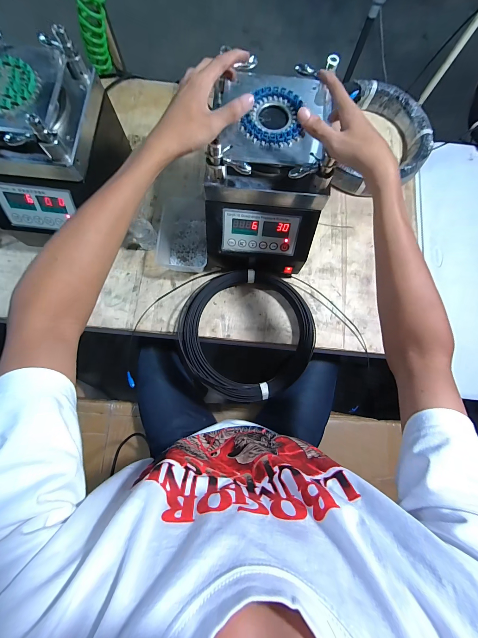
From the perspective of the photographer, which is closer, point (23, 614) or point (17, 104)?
point (23, 614)

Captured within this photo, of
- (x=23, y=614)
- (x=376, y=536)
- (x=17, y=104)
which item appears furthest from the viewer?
(x=17, y=104)

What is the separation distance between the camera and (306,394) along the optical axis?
0.66m

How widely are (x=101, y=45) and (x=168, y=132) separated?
0.66 meters

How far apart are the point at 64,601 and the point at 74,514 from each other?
5.8 cm

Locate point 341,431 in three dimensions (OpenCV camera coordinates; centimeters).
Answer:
(28.5, 31.2, 70.4)

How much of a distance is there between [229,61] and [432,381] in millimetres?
472

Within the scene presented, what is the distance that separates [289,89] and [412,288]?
0.38 metres

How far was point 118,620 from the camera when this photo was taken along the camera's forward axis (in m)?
0.15

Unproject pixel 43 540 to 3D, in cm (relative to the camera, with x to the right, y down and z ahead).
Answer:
(-12.9, 14.6, 16.7)

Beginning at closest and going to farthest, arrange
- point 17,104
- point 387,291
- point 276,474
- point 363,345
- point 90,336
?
point 276,474
point 387,291
point 17,104
point 363,345
point 90,336

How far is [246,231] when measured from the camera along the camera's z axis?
1.686 feet

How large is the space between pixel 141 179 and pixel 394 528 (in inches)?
17.34

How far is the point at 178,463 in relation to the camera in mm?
288

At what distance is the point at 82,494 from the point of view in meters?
0.22

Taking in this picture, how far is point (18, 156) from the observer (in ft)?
1.45

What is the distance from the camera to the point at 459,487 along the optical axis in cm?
21.7

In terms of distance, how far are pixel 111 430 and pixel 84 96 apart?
75.9cm

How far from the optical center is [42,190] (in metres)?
0.49

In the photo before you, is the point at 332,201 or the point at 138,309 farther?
the point at 332,201

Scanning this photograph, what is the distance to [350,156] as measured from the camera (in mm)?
332

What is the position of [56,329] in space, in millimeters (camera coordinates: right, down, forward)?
(-187, 11, 260)

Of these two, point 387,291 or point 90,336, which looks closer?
point 387,291
